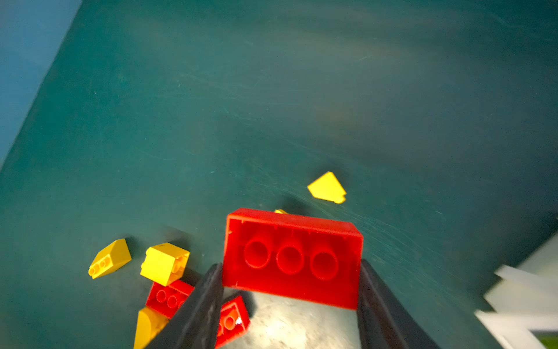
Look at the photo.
1. Looking at the picture, what's the actual width of the studded yellow lego @ [326, 189] (inches)? Answer in a sentence.
The width of the studded yellow lego @ [326, 189] is 1.1 in.
2. Could you check which is nearer to the camera, the studded yellow lego @ [326, 189] or the red lego @ [291, 256]? Answer in a sentence.
The studded yellow lego @ [326, 189] and the red lego @ [291, 256] differ in depth, and the closer of them is the red lego.
